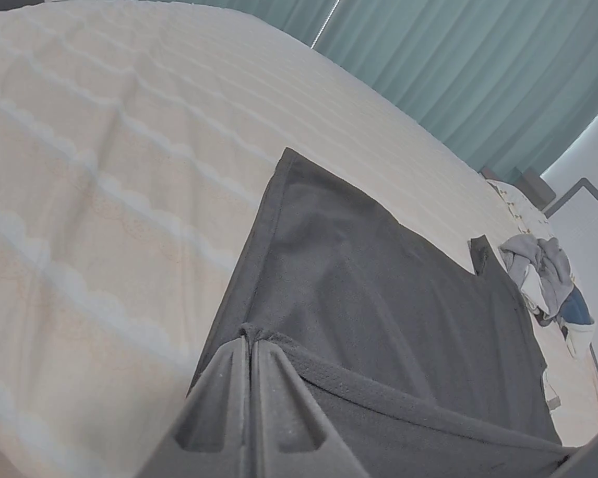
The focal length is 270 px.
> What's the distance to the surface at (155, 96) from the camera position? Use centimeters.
25.4 cm
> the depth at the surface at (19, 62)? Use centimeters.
15.7 cm
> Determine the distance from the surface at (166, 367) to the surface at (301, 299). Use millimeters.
103 mm
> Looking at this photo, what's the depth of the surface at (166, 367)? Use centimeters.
13.1 cm
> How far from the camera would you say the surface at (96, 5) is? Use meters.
0.316 m
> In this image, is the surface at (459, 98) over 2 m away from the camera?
no
